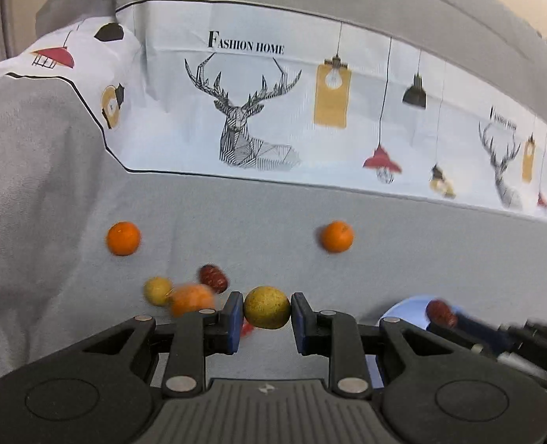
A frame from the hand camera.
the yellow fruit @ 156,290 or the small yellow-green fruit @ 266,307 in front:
small yellow-green fruit
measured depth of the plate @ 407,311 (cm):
29.2
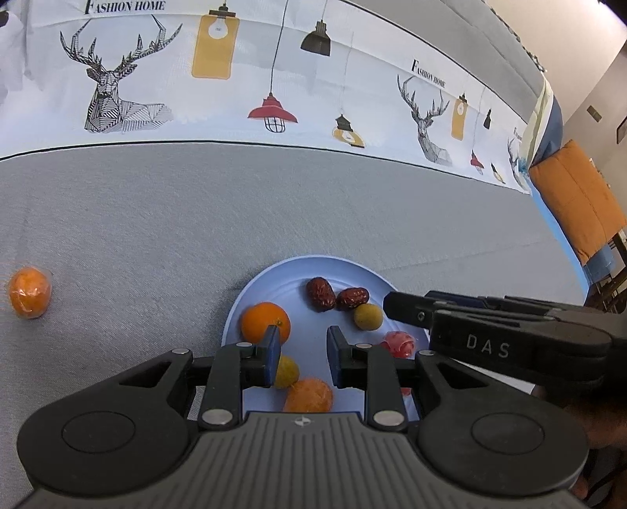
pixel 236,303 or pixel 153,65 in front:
pixel 236,303
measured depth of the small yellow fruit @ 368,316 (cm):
26.3
